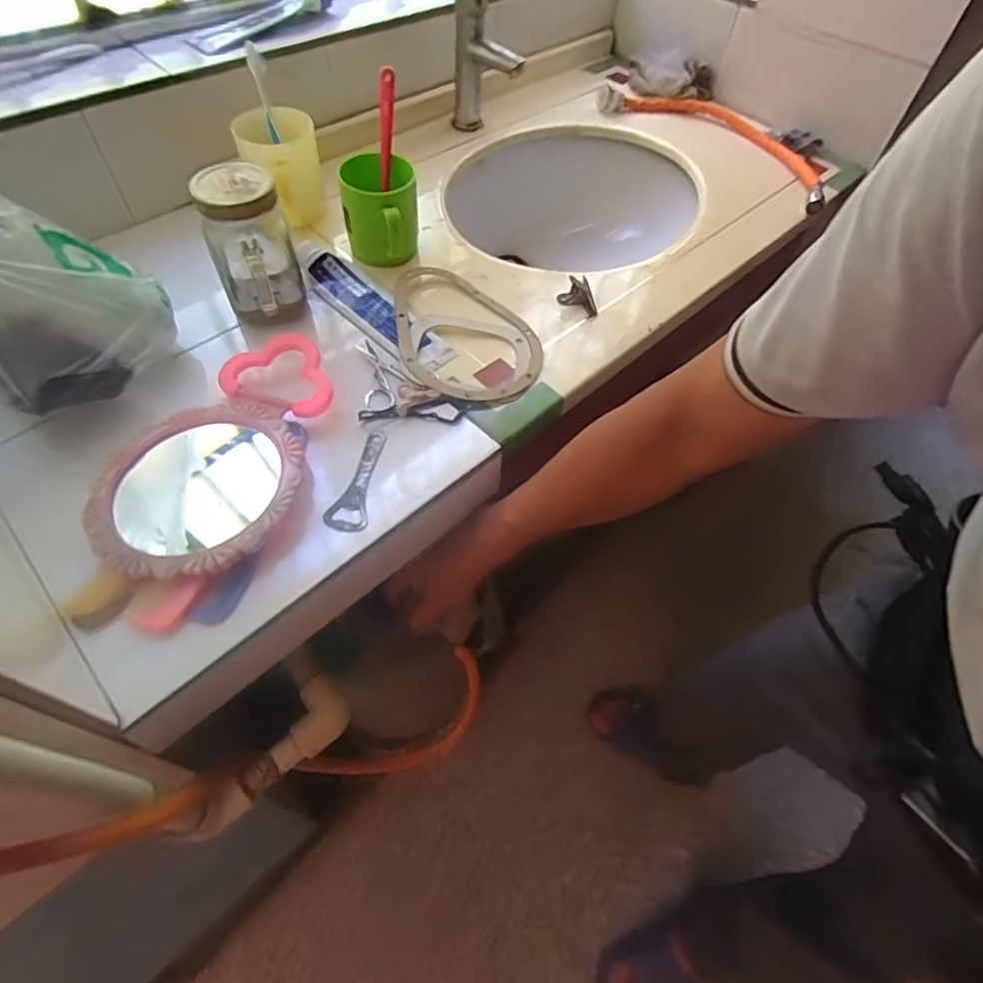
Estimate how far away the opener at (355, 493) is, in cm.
49.4
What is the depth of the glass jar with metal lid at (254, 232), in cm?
54.4
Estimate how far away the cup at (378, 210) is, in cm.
63.9
